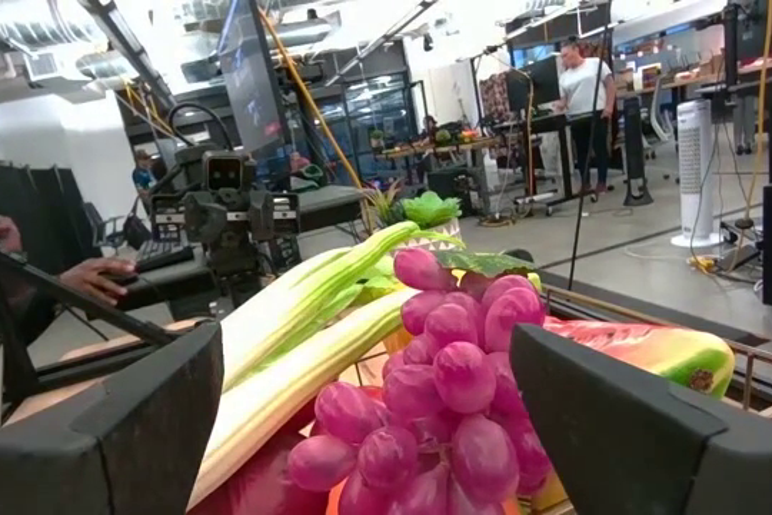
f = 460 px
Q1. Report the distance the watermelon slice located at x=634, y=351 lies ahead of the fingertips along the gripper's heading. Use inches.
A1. 1.9 in

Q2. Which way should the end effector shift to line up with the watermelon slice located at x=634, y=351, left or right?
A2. Right

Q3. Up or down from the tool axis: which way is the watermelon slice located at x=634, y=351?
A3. Down

